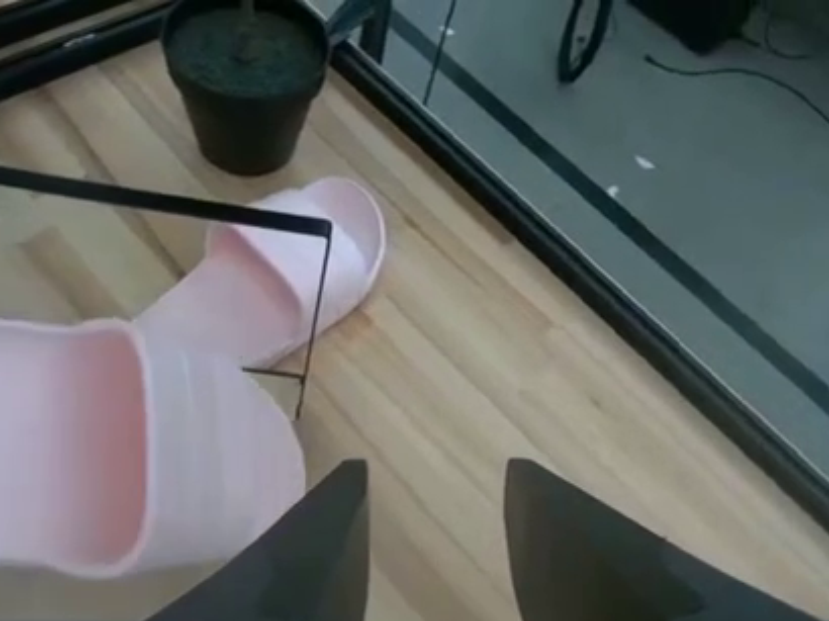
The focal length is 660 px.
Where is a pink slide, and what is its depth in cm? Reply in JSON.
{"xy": [79, 452], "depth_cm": 23.2}
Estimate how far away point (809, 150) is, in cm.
208.4
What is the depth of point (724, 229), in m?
1.856
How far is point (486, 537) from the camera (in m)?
0.444
